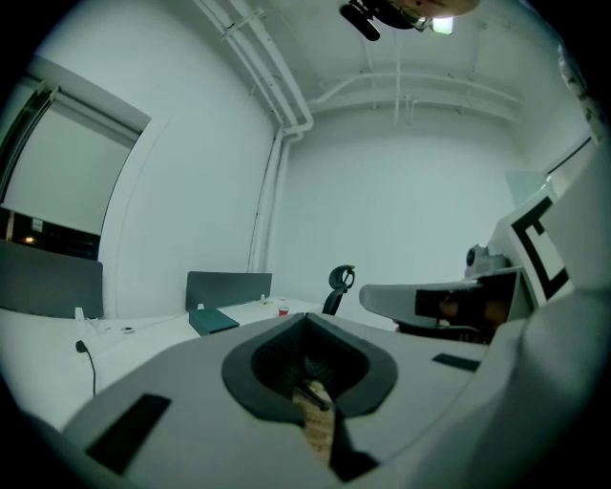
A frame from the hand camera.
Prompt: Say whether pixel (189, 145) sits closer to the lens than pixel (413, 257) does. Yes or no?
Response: yes

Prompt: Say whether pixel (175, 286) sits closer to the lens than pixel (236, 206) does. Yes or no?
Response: yes

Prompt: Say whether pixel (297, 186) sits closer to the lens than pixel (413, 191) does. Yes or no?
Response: no

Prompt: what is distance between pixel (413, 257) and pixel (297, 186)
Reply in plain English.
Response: The real-world distance between pixel (413, 257) and pixel (297, 186) is approximately 146.3 centimetres.

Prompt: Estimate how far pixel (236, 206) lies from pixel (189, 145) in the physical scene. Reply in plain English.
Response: Pixel (189, 145) and pixel (236, 206) sit about 58.1 centimetres from each other.

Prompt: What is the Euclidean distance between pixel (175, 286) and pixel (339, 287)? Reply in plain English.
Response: In the real scene, pixel (175, 286) and pixel (339, 287) are separated by 101.6 centimetres, point to point.

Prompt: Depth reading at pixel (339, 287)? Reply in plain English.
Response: Pixel (339, 287) lies at roughly 87.4 centimetres from the camera.

